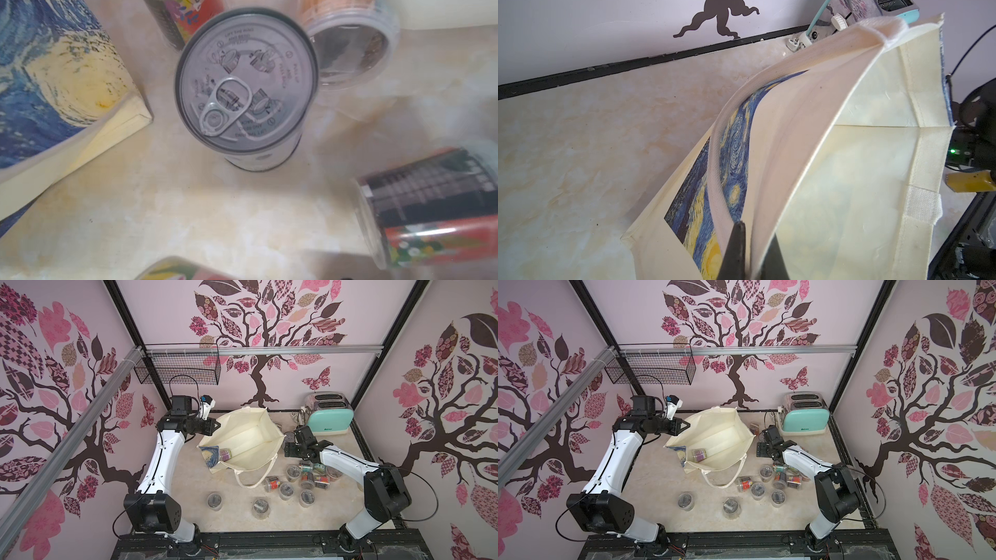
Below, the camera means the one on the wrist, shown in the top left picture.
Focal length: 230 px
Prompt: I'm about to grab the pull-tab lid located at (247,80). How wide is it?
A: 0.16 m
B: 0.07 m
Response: B: 0.07 m

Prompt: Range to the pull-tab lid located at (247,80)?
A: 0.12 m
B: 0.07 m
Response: A: 0.12 m

